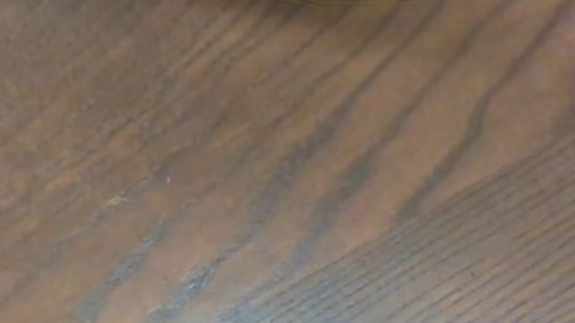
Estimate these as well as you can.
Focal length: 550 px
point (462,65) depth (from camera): 0.215 m
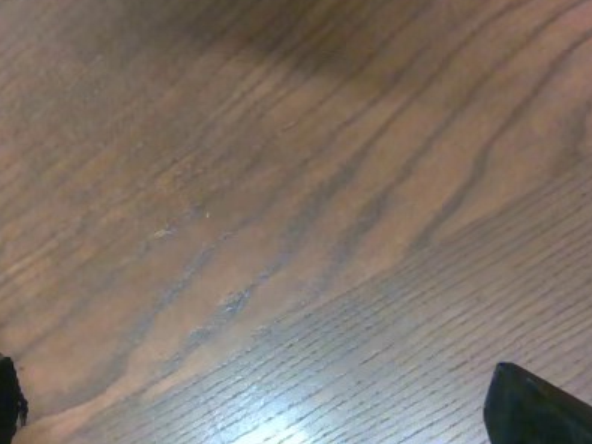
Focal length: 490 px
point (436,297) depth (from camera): 0.217 m
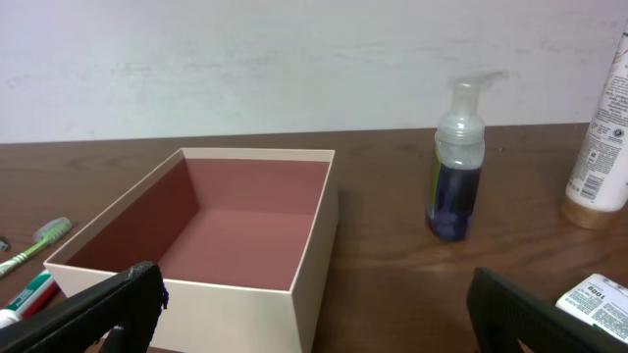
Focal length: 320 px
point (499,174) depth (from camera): 0.441 m
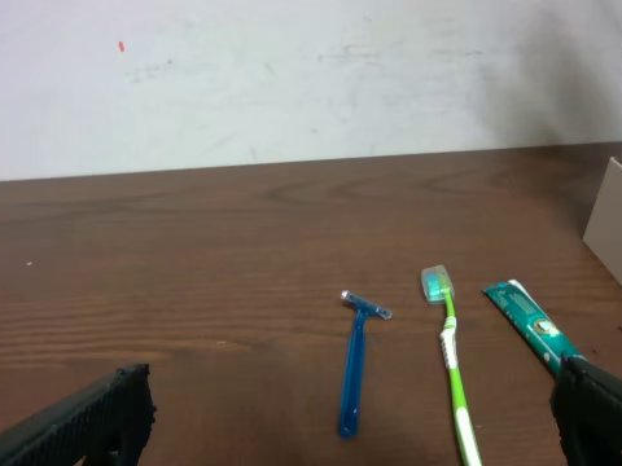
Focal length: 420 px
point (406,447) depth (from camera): 0.250 m
